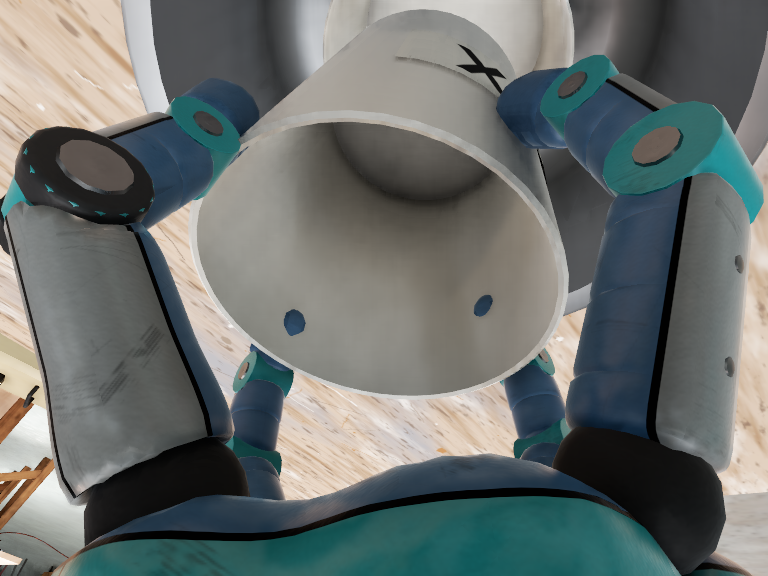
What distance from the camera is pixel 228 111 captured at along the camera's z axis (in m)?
0.088

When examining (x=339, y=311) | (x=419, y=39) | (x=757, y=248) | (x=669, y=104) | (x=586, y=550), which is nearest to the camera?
(x=586, y=550)

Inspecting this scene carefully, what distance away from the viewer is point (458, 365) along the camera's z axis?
0.445ft

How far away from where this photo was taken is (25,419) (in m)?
3.393

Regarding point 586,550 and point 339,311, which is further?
point 339,311

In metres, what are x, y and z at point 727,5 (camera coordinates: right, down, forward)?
(0.118, -0.097, 0.155)

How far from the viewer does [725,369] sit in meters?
0.047

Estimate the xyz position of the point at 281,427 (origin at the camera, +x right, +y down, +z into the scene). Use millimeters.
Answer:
(-147, 200, 646)

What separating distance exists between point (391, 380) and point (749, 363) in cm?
39.0

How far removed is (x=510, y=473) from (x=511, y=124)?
81mm

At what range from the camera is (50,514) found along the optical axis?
5601 millimetres

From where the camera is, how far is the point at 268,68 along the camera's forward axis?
0.262 meters

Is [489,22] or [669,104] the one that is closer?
[669,104]

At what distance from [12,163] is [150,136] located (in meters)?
0.446

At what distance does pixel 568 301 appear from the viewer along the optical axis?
22.0 centimetres

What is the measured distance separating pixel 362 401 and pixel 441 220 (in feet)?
1.317

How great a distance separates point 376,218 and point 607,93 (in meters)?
0.124

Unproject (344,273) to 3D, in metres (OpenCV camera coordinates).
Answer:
(-0.015, -0.005, 0.166)

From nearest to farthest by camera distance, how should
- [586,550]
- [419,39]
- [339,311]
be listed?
[586,550]
[419,39]
[339,311]

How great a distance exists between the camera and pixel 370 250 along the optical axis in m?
0.178

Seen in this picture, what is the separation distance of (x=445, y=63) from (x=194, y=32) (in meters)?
0.147

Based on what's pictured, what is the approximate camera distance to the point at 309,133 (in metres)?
0.164

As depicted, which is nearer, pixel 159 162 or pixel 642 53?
pixel 159 162
